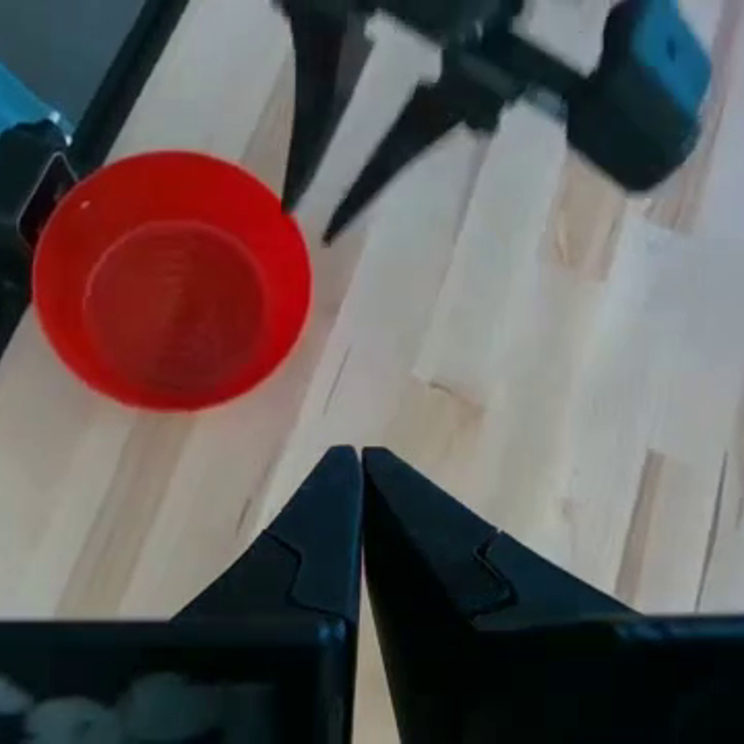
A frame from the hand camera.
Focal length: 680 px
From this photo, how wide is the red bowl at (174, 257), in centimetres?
11.7

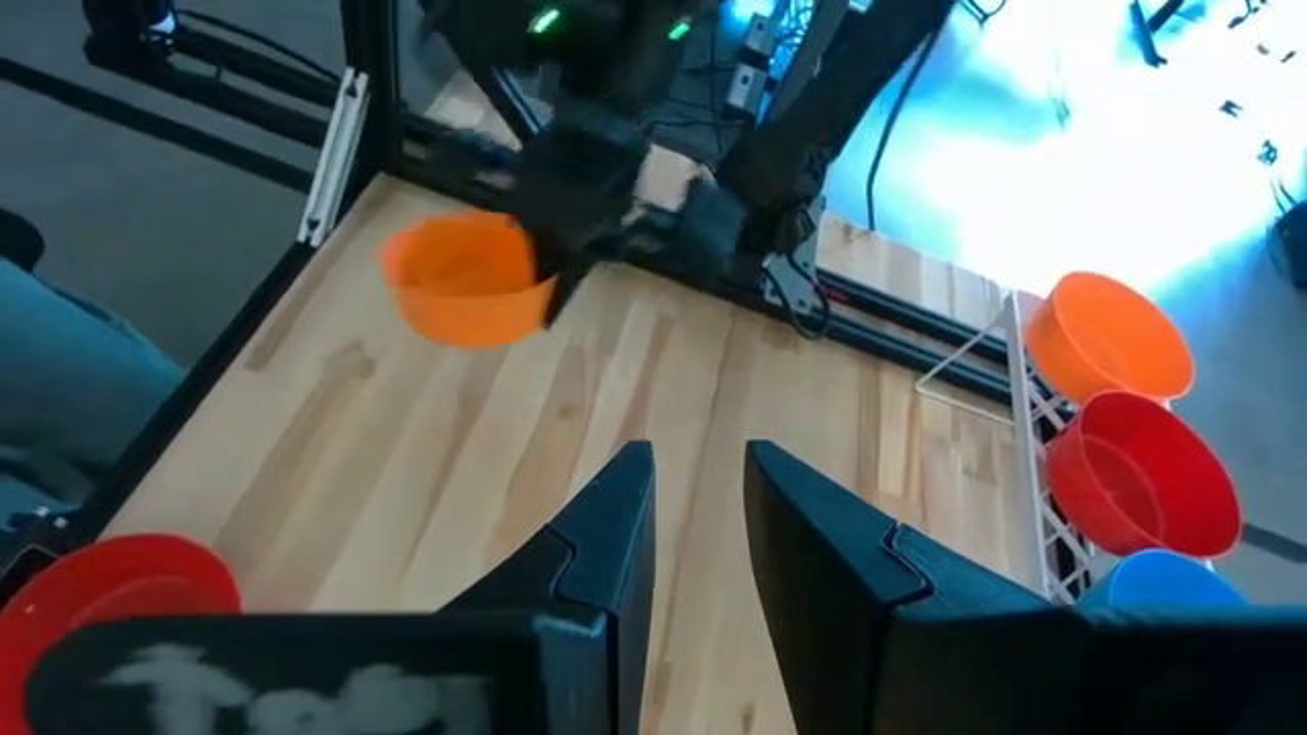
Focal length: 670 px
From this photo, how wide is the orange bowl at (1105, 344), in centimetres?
10.6

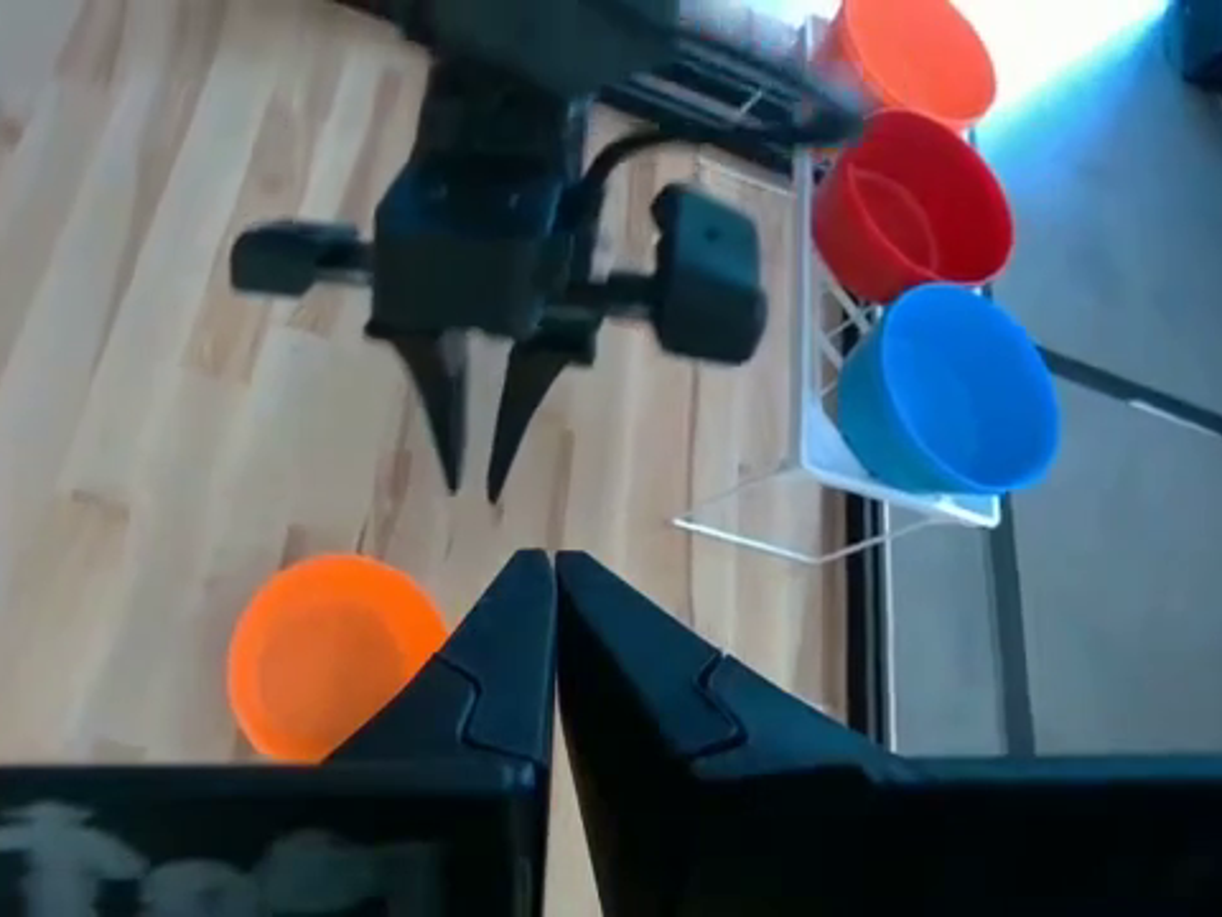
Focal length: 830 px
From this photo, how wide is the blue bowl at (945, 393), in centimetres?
12.3

